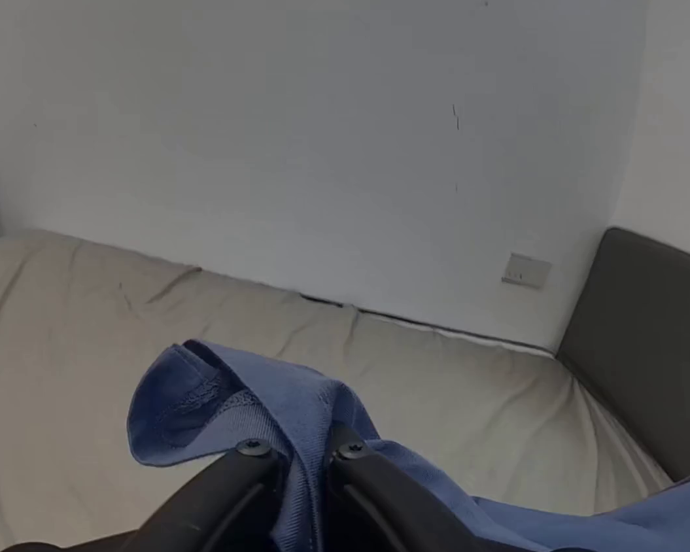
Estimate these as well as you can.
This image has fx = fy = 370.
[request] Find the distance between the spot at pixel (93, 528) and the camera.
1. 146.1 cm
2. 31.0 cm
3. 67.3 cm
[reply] 2
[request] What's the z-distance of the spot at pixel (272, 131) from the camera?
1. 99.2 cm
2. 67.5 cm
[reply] 1
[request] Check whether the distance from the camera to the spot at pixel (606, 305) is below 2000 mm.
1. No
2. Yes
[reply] 2
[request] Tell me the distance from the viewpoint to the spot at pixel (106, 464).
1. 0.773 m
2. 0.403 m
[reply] 2
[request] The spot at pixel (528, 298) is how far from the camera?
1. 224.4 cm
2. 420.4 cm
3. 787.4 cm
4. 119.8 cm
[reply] 4
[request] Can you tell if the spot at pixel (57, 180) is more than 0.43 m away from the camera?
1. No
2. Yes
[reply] 2
